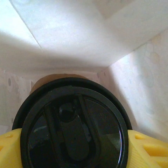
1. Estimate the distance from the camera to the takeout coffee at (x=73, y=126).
3.4 in
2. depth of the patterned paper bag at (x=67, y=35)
3.0 in
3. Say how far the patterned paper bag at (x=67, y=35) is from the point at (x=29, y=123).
2.2 in
